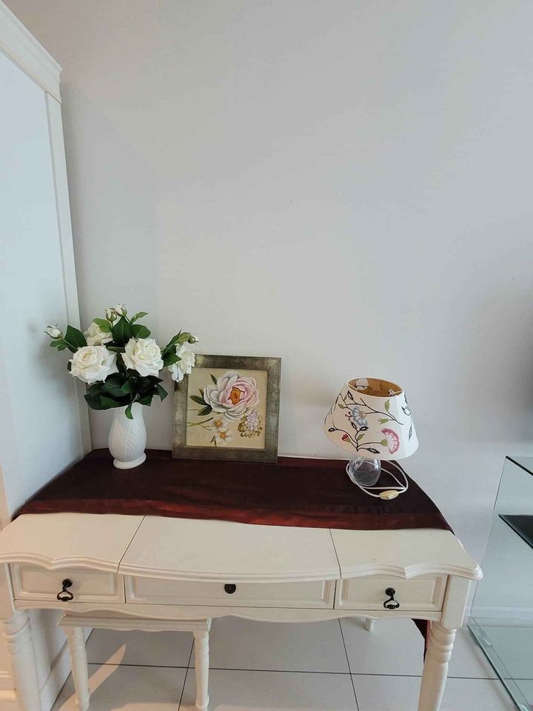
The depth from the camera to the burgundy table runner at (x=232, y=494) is forty-five inches.
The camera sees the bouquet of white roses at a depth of forty-six inches.
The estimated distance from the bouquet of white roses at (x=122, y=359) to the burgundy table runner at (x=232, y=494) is nineteen inches.
